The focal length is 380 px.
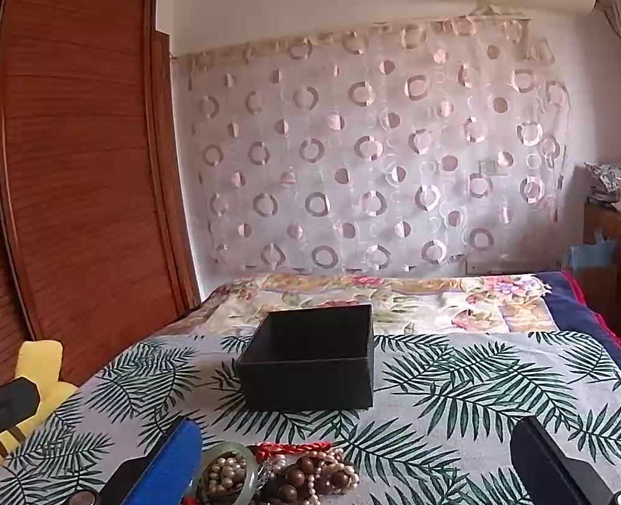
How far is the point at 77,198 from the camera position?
1.02 metres

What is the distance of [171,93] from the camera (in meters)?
2.29

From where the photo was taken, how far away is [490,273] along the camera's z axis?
2079 mm

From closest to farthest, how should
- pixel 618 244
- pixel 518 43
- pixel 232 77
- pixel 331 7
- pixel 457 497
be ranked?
pixel 457 497
pixel 618 244
pixel 518 43
pixel 331 7
pixel 232 77

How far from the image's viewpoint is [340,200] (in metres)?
2.23

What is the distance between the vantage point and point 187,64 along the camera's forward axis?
2.25 metres

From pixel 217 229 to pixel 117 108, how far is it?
133.6 cm

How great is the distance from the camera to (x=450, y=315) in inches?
45.83

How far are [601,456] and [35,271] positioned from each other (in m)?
1.19

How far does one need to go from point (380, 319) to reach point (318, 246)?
1151 mm

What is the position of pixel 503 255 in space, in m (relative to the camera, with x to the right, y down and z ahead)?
(1.117, -0.009, 2.031)

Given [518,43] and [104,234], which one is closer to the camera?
[104,234]

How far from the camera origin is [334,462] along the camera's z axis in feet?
0.83

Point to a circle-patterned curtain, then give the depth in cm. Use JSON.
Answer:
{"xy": [378, 144], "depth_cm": 209.8}

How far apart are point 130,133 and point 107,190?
252mm

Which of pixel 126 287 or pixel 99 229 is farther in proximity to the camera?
pixel 126 287

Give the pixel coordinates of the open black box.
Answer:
[308,357]

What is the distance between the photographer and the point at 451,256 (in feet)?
7.00

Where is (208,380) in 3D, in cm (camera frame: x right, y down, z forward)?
(-12.7, 15.1, 43.3)
